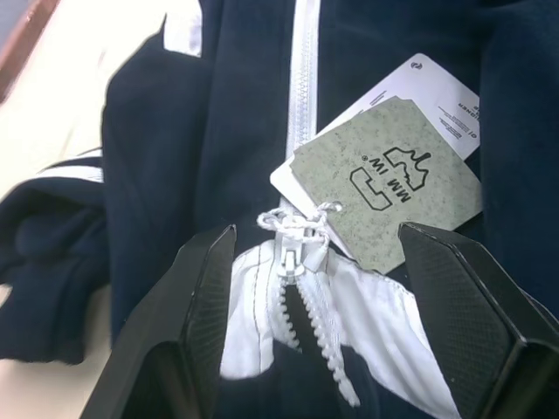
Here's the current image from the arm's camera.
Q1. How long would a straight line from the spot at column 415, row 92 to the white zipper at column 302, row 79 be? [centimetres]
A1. Approx. 5.3 centimetres.

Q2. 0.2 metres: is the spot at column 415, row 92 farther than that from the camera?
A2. No.

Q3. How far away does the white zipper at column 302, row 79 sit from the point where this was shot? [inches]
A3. Approx. 6.6 inches.

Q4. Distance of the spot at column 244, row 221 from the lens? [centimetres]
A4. Approx. 14.7 centimetres.

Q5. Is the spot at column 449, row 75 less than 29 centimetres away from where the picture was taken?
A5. Yes.

